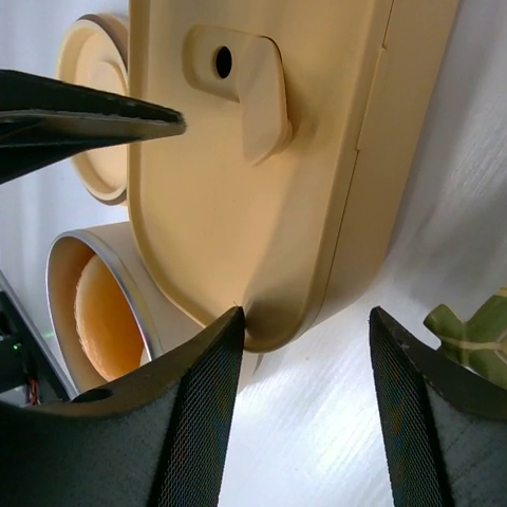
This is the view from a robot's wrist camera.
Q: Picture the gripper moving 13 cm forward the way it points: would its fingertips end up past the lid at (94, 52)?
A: no
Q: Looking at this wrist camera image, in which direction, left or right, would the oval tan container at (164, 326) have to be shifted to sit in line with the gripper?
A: right
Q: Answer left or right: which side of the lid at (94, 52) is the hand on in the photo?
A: right
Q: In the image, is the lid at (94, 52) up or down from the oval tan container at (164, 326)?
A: up
